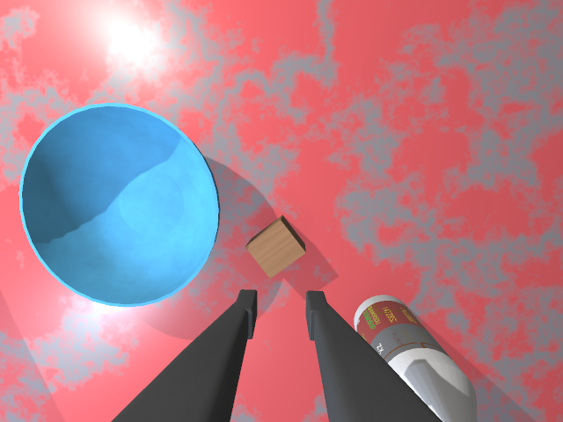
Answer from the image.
Query: From this vantage point, how far off is the block at pixel <276, 247>? [centimeters]
Result: 28.0 centimetres.
Query: I'd like the distance from the camera to the spot at pixel <114, 408>. [centimeters]
Result: 35.8 centimetres.
Query: If you stretched a string from the bowl at pixel <119, 205> straight to the spot at pixel <118, 379>, how long would it be? [centimeters]
Result: 22.9 centimetres.
Query: Can you see whether the bottle at pixel <417, 358> or the bowl at pixel <119, 205> is farther from the camera?
Result: The bowl.
